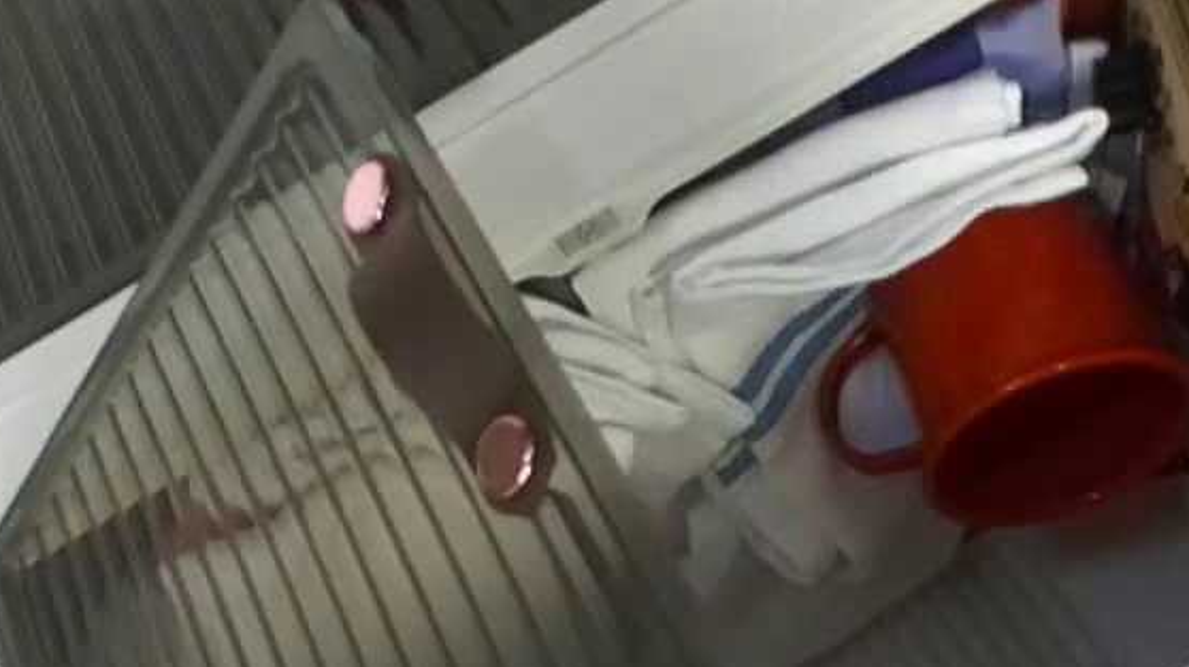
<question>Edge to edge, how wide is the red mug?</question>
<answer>11.2 centimeters</answer>
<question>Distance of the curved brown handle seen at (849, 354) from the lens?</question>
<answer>51.8 centimeters</answer>
